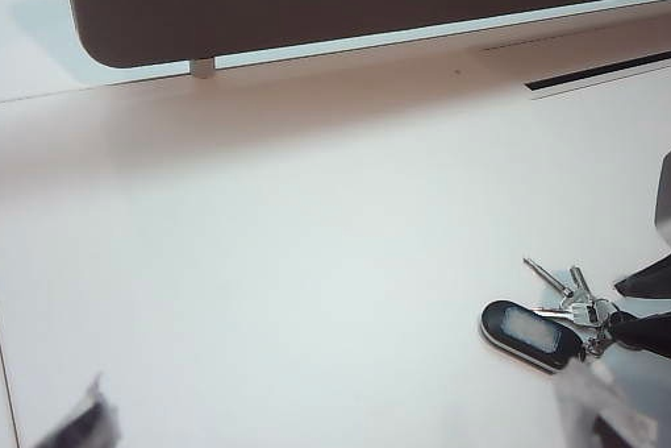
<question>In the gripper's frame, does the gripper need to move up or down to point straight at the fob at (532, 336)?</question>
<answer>down</answer>
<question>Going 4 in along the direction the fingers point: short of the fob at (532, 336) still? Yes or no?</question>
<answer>yes</answer>
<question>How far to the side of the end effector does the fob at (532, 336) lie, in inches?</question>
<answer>right 3.8</answer>
